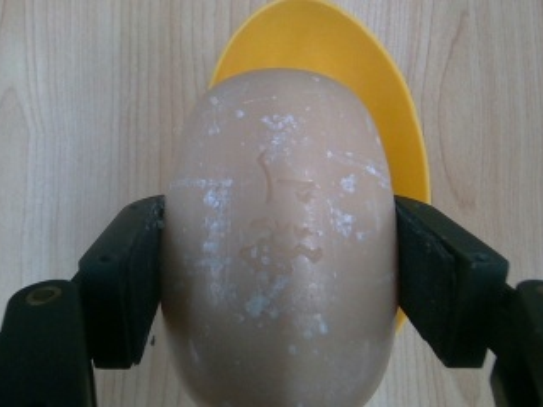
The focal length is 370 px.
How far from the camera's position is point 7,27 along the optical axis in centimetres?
17.7

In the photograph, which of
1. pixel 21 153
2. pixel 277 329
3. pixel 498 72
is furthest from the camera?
pixel 498 72

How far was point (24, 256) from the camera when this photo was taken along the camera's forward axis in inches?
6.62

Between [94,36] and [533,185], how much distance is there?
9.09 inches

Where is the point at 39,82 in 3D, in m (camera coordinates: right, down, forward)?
(-0.116, -0.061, 0.176)

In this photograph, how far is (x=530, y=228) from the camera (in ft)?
0.614

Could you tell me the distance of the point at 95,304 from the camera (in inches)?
2.57

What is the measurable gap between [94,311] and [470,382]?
181 millimetres

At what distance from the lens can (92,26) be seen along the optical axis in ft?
0.590

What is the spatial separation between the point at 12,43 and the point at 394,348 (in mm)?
240

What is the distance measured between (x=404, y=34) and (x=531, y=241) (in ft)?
0.393

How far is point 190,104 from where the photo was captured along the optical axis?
18.0 cm

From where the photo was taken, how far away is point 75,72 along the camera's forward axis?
17.7 centimetres

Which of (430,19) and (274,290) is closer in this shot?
(274,290)

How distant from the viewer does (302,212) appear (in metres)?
0.072

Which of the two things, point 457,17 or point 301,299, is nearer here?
point 301,299

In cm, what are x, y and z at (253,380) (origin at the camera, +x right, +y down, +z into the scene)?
(-0.3, 3.4, 7.0)

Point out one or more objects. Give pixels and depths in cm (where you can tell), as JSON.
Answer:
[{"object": "shallow yellow plastic bowl", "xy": [386, 128]}, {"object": "smooth beige oval soap bar", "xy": [280, 246], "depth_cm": 7.0}]
